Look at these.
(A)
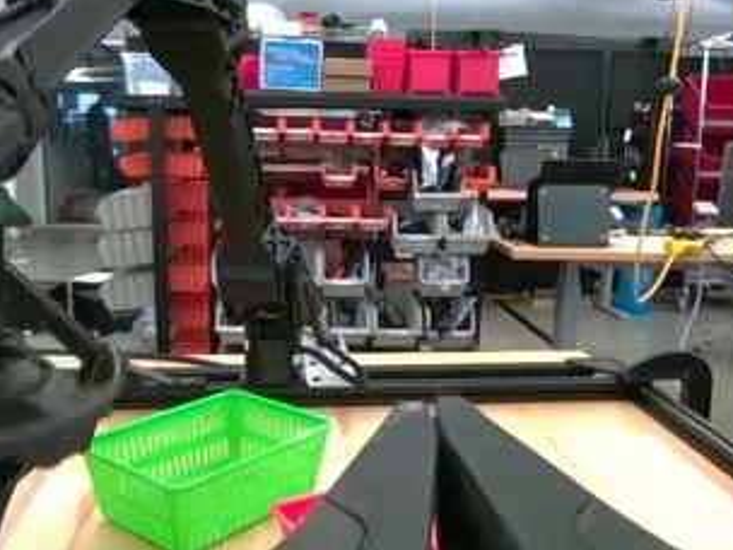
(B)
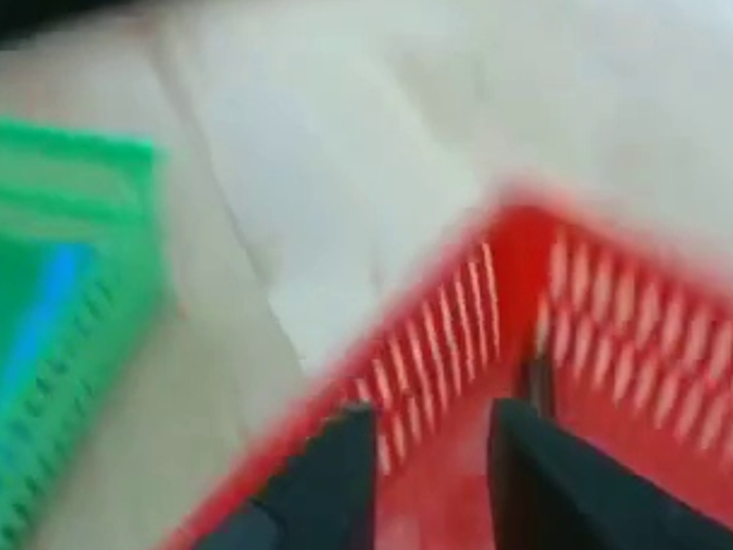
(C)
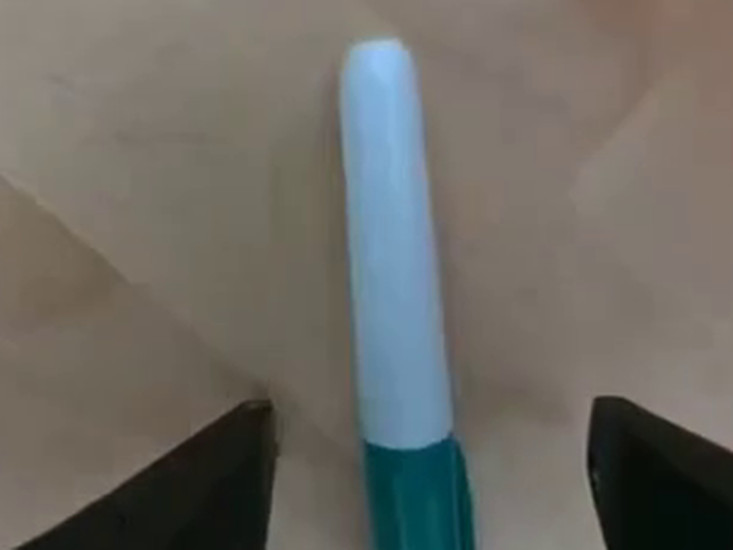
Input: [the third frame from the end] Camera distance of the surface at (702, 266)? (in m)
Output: 2.31
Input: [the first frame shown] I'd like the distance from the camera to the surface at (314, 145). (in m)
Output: 2.20
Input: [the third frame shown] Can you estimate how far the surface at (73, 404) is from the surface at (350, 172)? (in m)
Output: 0.05
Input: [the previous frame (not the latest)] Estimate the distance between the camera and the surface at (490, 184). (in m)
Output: 0.30
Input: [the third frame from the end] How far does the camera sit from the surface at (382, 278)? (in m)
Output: 2.36
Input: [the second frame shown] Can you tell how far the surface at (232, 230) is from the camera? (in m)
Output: 0.29
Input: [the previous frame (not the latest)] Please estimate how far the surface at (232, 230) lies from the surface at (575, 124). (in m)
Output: 0.14
